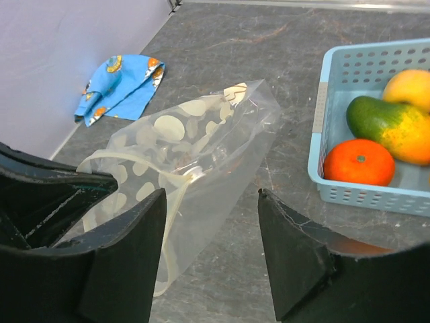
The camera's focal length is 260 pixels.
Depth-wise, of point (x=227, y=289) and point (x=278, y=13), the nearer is point (x=227, y=289).
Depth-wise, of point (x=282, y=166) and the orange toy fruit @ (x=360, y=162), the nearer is the orange toy fruit @ (x=360, y=162).
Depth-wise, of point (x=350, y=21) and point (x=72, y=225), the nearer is point (x=72, y=225).
